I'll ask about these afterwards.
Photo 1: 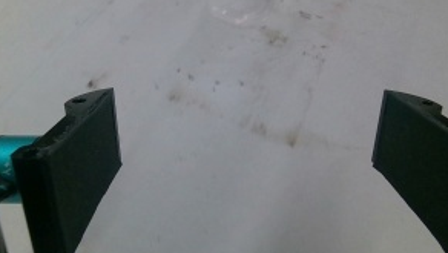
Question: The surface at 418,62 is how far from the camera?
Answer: 204 mm.

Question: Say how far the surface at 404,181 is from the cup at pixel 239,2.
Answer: 179 mm.

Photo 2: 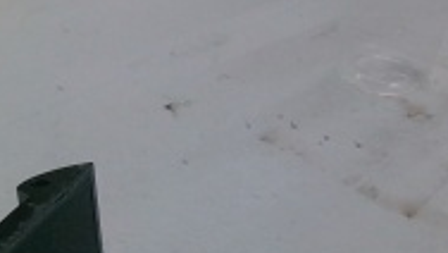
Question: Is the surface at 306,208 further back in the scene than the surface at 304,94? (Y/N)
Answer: N.

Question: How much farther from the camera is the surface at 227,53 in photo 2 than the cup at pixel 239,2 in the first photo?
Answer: 68 mm.

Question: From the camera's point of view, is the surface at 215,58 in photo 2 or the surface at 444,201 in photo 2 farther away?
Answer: The surface at 215,58 in photo 2.

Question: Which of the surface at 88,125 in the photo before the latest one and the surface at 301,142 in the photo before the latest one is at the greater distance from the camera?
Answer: The surface at 301,142 in the photo before the latest one.

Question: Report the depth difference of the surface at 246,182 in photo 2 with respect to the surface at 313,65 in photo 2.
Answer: -87 mm.

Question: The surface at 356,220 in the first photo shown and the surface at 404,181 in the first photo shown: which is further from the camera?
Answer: The surface at 356,220 in the first photo shown.

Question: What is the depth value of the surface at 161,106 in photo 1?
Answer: 187 mm.

